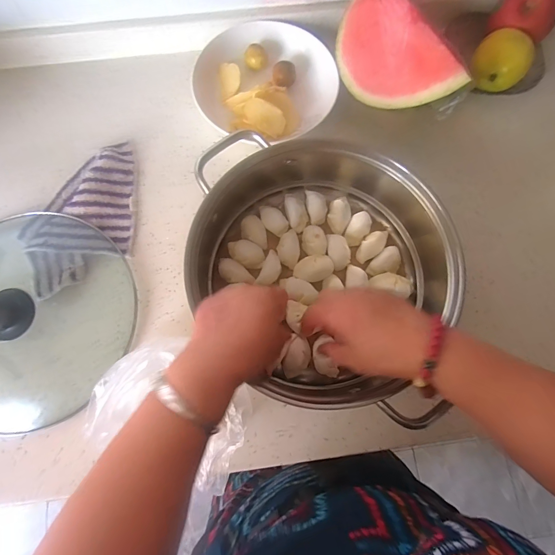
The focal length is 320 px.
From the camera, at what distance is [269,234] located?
411 mm

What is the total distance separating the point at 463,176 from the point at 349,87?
7.85 inches

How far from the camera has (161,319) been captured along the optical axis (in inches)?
15.69

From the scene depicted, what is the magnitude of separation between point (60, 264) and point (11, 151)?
194 millimetres

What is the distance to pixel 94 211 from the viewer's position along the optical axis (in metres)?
0.413

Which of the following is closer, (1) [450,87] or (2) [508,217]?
(1) [450,87]

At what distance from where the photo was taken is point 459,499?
1.018m

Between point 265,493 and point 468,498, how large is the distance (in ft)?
3.238

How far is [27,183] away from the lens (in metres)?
0.436

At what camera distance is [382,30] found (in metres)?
0.398

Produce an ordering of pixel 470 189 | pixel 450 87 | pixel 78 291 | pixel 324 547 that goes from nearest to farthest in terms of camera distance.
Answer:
pixel 324 547 < pixel 450 87 < pixel 78 291 < pixel 470 189

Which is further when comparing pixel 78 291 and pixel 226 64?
pixel 226 64

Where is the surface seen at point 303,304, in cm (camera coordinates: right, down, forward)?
(3.0, 3.2, 37.5)

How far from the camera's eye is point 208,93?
43.2 centimetres

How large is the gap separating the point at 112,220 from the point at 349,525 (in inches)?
16.33

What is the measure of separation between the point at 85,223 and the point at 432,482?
4.062 ft

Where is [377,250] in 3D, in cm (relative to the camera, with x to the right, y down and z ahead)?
(12.3, -3.3, 39.7)

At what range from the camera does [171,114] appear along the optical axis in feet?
1.522

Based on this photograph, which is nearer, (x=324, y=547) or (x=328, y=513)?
(x=324, y=547)

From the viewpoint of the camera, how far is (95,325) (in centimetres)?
39.5

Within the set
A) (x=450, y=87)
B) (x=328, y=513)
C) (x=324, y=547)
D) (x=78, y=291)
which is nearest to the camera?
(x=324, y=547)

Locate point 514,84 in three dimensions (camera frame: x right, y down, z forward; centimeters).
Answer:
(32.6, -26.6, 44.5)
